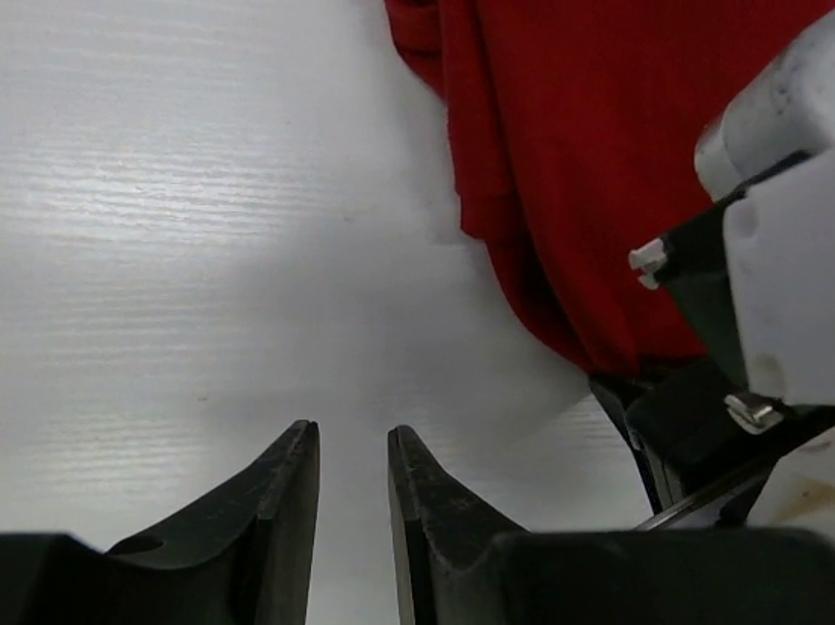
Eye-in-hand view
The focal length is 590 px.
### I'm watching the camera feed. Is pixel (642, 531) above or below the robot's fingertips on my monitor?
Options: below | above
below

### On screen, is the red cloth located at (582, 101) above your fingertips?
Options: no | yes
yes

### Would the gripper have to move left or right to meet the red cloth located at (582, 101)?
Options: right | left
right

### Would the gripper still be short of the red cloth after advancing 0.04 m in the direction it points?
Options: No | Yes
Yes

